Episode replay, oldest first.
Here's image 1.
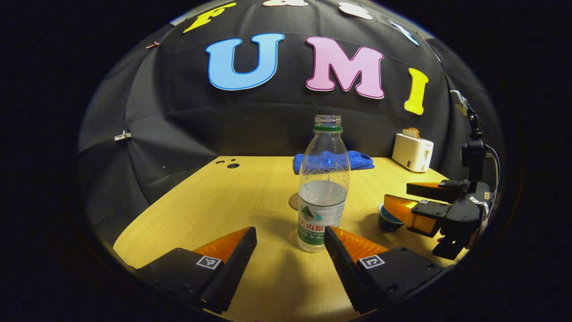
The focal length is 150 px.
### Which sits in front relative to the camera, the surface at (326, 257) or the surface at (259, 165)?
surface at (326, 257)

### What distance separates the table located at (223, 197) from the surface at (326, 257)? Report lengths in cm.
29.2

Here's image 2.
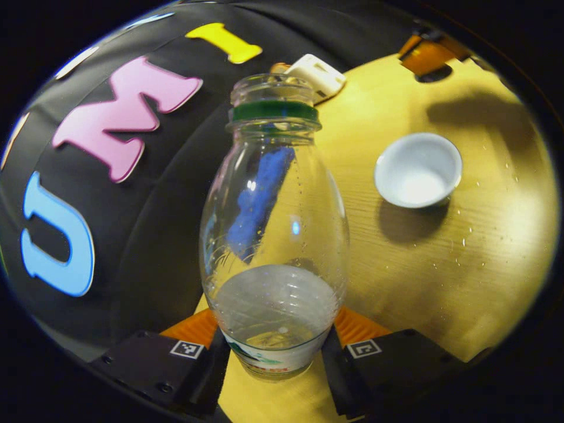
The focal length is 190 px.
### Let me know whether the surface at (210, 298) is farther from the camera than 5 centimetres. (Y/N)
Y

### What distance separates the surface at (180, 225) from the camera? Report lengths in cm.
40.0

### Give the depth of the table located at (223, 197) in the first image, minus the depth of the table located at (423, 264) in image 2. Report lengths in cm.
21.6

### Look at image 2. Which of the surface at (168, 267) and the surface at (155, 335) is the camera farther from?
surface at (168, 267)

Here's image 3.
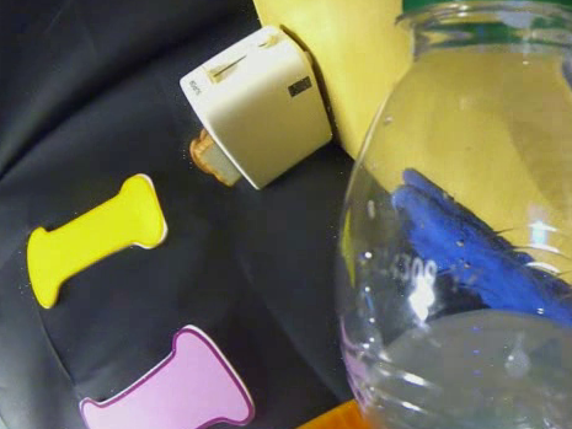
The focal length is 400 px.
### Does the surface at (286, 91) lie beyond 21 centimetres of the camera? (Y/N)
Y

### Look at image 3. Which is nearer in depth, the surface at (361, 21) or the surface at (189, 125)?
surface at (361, 21)

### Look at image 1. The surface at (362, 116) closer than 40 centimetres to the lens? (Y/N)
N

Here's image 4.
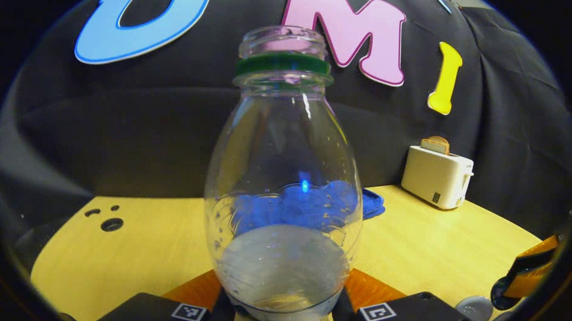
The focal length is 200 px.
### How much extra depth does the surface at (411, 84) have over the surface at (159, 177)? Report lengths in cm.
7.3

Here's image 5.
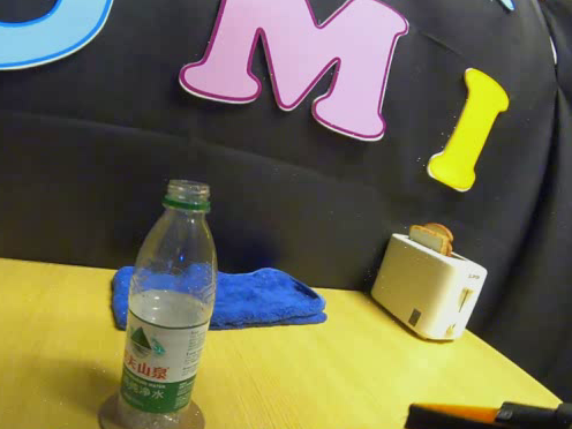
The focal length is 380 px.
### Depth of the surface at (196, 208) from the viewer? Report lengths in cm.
22.9

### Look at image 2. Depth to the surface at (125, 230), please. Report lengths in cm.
31.9

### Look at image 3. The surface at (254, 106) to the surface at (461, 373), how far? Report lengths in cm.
41.5

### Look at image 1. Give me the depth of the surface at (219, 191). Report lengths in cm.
36.4

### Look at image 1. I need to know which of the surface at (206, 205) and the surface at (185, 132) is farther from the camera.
surface at (185, 132)

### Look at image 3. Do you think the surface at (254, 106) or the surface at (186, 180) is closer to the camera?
surface at (254, 106)

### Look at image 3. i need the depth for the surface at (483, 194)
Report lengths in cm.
6.2

